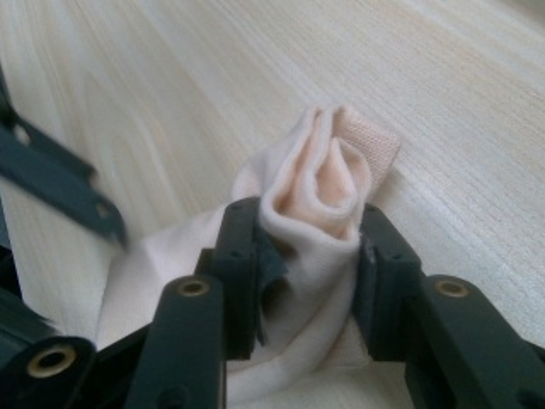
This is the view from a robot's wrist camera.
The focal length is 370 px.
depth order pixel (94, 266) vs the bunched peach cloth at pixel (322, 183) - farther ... pixel (94, 266)
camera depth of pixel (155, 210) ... 0.144m
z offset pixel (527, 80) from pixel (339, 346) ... 0.032m
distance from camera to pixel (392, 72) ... 0.132m
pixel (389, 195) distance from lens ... 0.113m
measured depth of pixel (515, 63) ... 0.119m
